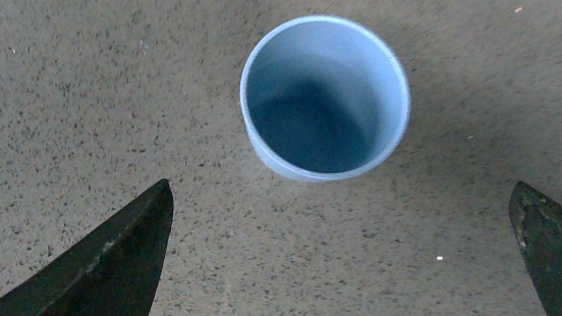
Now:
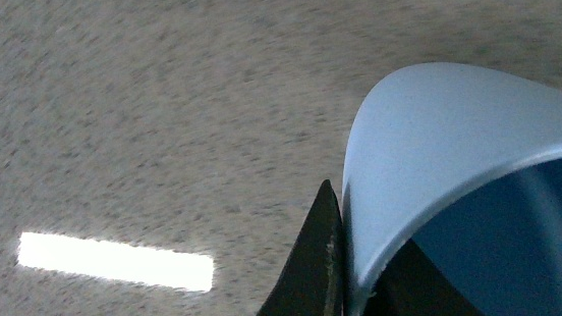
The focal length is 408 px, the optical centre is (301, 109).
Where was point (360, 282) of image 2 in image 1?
on the gripper
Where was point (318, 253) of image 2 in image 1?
on the gripper
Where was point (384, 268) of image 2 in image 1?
on the gripper
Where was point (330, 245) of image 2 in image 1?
on the gripper
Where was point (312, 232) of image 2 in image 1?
on the gripper
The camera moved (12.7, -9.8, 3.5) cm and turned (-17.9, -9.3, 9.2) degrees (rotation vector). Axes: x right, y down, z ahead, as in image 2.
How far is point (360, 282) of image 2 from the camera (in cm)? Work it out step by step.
Match in image 1: it moves with the camera, so can't triangulate
Estimated depth ≈ 6.7 cm
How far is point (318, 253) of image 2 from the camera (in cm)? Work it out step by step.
Match in image 1: it moves with the camera, so can't triangulate
Estimated depth ≈ 7.2 cm
